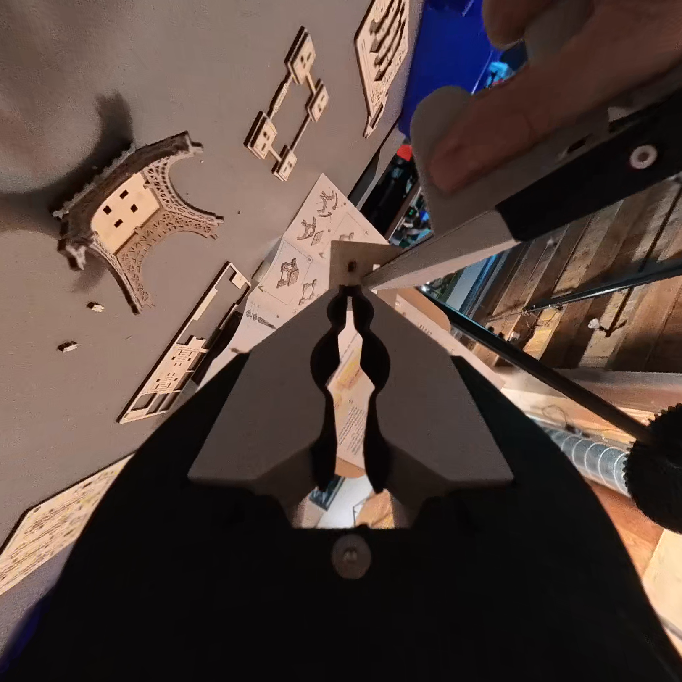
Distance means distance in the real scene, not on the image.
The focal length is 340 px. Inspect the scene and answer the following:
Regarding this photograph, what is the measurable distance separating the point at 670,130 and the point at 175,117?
0.196 metres

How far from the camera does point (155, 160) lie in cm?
14.5

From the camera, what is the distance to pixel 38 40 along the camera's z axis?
104 millimetres

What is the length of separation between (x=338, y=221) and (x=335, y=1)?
0.745ft

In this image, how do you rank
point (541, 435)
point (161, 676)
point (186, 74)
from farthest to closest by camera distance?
1. point (186, 74)
2. point (541, 435)
3. point (161, 676)

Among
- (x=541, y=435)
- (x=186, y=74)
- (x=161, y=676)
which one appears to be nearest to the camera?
(x=161, y=676)

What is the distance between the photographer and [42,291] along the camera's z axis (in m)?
0.158

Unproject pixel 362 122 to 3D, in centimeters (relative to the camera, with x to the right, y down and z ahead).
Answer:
(3.1, -29.3, 43.2)

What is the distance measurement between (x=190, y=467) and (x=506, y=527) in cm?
5.8

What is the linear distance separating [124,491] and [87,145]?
143 millimetres

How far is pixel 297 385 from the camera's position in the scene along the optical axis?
8.5 centimetres

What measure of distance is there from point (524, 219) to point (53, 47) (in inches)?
6.44

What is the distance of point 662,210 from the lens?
162.32 inches

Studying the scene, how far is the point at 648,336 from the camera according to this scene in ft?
10.599

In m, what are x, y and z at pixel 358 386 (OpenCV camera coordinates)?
(0.032, 0.074, 0.576)

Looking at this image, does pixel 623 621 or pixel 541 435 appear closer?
pixel 623 621

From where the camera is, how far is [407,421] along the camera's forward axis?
0.076m

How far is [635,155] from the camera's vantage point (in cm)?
8.6

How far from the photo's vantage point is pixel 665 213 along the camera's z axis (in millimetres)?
4020

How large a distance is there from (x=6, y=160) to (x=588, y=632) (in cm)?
19.0

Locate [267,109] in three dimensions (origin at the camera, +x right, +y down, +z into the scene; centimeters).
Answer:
(-5.1, -16.4, 23.0)
